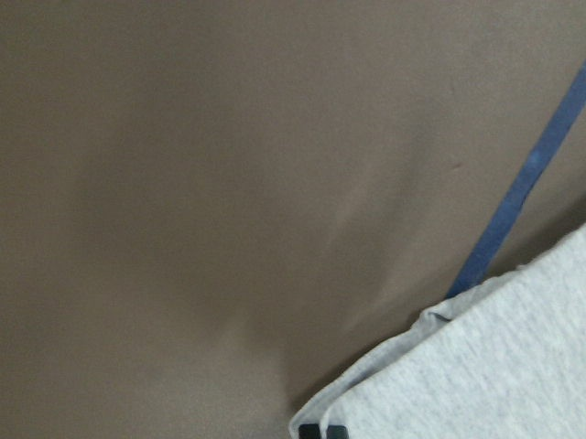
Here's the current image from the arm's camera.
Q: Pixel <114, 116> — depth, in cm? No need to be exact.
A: 14cm
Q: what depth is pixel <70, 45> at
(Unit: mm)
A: 135mm
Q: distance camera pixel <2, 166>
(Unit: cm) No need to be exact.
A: 14cm
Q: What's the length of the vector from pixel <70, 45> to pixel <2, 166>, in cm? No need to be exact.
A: 4cm
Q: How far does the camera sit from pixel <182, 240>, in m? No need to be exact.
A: 0.15m
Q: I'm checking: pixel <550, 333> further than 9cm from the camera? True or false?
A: true
